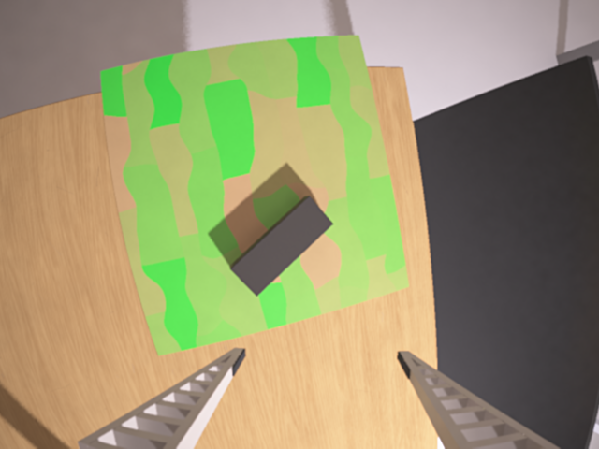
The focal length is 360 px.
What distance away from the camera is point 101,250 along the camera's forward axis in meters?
0.388

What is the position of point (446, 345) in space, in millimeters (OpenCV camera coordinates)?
(440, 368, 974)

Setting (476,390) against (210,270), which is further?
(476,390)

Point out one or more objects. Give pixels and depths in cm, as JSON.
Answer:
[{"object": "block", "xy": [281, 245], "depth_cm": 41.3}]

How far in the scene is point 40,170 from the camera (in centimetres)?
36.4

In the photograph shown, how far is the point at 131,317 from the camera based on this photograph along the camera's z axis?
0.399 m

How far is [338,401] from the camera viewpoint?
46.5 cm

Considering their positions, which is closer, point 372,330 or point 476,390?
point 372,330

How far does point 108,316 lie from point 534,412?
86.5cm

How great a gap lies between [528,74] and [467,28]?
436 mm

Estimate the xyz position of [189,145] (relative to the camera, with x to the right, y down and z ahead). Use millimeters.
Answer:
(-132, -93, 407)

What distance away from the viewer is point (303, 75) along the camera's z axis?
1.424ft

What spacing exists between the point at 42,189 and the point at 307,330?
38.5 centimetres

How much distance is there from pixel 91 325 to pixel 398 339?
41.6cm

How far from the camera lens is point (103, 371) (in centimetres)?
39.1

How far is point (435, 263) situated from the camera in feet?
3.237

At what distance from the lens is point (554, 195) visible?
1.778 feet
